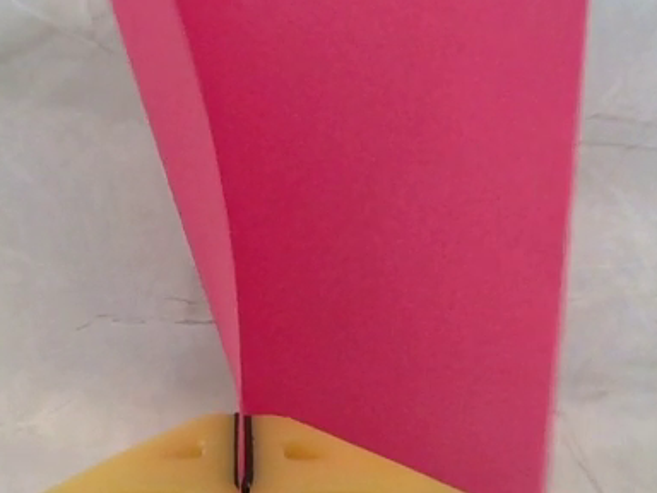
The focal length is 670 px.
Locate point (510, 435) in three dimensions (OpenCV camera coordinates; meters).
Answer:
(0.039, 0.041, 0.154)

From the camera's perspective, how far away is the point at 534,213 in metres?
0.16

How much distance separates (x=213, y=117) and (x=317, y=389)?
6.3 cm

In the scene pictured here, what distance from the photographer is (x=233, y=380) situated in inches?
5.85

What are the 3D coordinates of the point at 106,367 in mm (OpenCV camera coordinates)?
(-49, 27, 146)

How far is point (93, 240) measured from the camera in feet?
0.48

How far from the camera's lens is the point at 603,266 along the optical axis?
6.32 inches

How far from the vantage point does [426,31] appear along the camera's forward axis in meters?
0.15

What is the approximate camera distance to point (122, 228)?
0.15 meters

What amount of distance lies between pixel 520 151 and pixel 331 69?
4.6 cm

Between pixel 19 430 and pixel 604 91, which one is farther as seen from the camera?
pixel 604 91

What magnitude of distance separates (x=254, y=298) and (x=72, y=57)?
2.80 inches

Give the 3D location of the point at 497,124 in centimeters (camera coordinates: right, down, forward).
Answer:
(3.7, -2.8, 15.5)

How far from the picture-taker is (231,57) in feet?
0.48

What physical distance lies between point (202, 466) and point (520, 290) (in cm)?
9.9

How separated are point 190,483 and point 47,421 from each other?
0.09 m

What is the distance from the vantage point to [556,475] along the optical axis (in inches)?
6.13

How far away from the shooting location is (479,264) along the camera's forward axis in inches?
6.02
